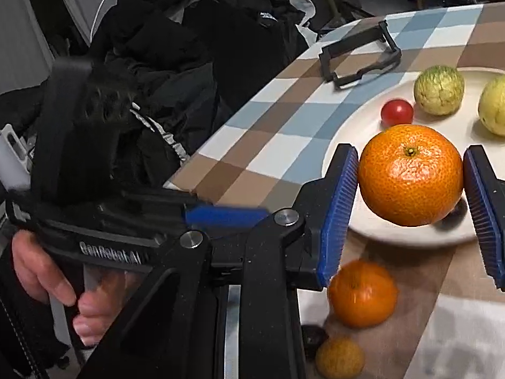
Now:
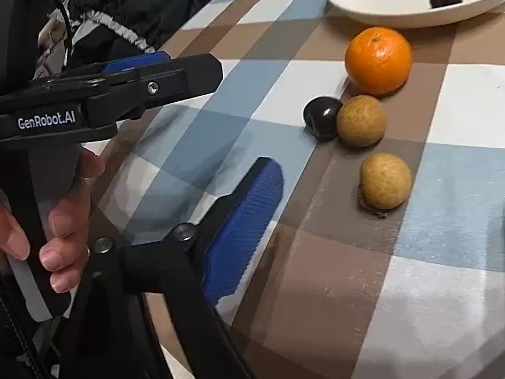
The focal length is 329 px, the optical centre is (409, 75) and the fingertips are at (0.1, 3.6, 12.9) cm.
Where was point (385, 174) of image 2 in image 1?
out of view
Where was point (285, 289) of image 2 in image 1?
out of view
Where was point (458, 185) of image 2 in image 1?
out of view
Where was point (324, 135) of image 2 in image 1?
[308, 354]
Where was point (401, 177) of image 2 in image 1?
out of view
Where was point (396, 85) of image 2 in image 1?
[379, 321]
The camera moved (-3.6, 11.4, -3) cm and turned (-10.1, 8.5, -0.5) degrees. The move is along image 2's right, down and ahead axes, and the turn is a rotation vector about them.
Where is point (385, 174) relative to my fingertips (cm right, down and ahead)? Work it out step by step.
Match in image 1: out of view, so can't triangulate
Depth ≈ 14.4 cm
Right of the camera ≈ -1.1 cm
Down from the camera ≈ 4.5 cm
Offset = (right, down, depth) − fingertips = (-1.1, 4.5, 14.4) − (0.1, 3.6, 12.9) = (-1.2, 0.9, 1.5) cm
Between the fingers? maybe
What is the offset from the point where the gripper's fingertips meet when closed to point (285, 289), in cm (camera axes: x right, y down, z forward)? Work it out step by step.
Match in image 1: out of view, so can't triangulate
Depth ≈ 12.6 cm
Right of the camera ≈ -6.0 cm
Down from the camera ≈ 10.3 cm
Offset = (right, down, depth) − fingertips = (-6.0, 10.3, 12.6) − (0.1, 3.6, 12.9) = (-6.1, 6.7, -0.3) cm
Between the fingers? no
